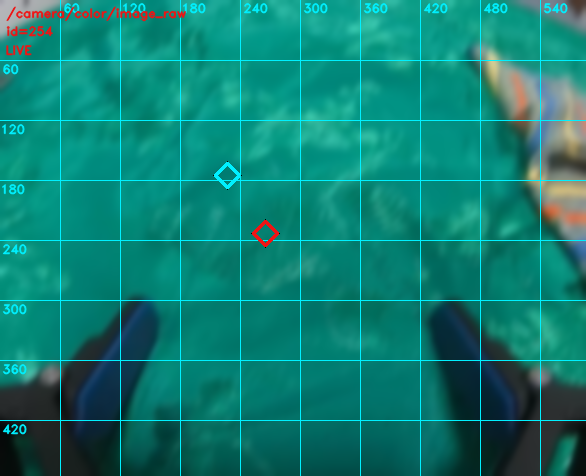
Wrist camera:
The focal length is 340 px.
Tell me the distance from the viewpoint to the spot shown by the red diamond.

11.7 cm

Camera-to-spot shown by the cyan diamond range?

13.4 cm

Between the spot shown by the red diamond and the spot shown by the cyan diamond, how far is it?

3.4 cm

